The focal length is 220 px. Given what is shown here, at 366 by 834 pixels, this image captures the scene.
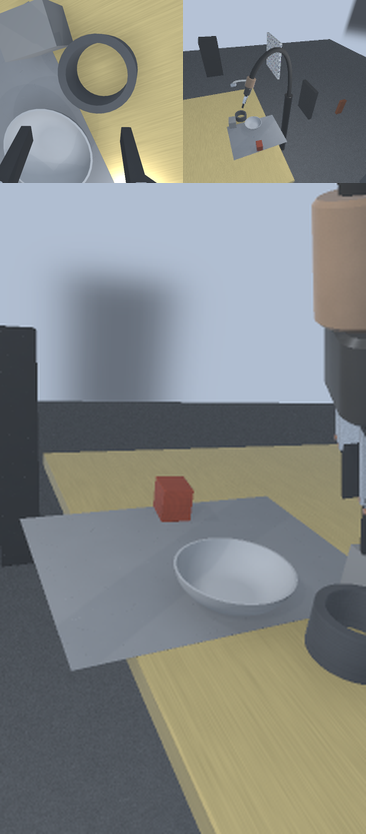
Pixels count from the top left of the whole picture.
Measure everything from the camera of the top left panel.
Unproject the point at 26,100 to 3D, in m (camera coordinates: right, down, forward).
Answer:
(-0.103, 0.014, 0.342)

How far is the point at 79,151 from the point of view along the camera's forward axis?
33.3 cm

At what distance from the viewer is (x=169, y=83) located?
28.7 cm

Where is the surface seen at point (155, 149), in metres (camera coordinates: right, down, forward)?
(0.093, 0.084, 0.313)

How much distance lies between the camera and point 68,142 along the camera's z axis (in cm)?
33.8

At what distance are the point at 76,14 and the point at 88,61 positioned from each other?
0.214 ft

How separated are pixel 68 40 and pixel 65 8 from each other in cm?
4.8

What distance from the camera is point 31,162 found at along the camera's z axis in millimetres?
351

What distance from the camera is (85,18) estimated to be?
293mm

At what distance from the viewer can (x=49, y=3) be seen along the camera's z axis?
0.830ft

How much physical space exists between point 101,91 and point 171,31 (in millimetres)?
122

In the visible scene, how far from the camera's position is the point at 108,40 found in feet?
0.80

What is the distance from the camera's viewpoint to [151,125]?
30.6 cm

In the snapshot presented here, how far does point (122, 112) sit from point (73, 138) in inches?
3.45

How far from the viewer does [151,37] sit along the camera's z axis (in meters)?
0.28

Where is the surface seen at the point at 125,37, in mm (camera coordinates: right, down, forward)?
(45, -72, 287)
